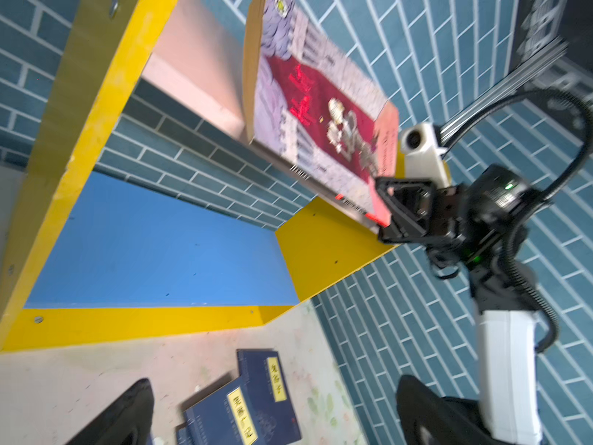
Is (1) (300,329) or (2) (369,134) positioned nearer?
(2) (369,134)

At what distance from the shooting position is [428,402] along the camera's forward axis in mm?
81

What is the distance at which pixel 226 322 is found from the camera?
55.9cm

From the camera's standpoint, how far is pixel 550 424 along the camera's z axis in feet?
1.952

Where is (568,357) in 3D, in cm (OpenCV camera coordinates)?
(62.1, 29.1, 61.0)

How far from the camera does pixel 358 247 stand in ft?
1.813

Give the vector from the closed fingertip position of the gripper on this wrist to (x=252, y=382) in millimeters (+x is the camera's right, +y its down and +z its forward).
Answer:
(-90, 274, 430)

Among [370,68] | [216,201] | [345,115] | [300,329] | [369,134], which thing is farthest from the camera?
[300,329]

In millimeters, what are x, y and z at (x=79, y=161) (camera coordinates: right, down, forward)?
(-140, -37, 151)

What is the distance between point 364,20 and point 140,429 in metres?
0.596

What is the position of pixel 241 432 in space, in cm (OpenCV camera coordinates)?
(-10.3, 36.6, 43.5)

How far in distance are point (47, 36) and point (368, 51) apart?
1.713ft

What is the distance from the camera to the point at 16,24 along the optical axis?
0.302 meters

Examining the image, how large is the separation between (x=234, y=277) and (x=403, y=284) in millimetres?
605

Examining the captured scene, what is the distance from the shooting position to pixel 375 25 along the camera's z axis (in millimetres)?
498

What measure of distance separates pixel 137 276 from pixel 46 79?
0.307 m

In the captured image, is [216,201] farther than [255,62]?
Yes

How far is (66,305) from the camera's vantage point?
0.242m

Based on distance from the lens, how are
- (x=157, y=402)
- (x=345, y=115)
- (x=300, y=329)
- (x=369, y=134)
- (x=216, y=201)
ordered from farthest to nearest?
(x=300, y=329), (x=216, y=201), (x=157, y=402), (x=369, y=134), (x=345, y=115)

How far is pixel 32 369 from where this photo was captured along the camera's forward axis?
283 millimetres

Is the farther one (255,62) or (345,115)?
(345,115)

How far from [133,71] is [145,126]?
1.280ft

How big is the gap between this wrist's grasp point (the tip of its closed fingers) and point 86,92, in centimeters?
18.1

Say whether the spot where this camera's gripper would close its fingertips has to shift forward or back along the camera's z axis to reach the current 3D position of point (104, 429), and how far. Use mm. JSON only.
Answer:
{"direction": "back", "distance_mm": 36}

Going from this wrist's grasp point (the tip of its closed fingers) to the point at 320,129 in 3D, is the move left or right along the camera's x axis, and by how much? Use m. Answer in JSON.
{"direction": "right", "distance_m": 0.027}

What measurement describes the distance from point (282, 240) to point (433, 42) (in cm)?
52.8

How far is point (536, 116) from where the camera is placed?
0.747m
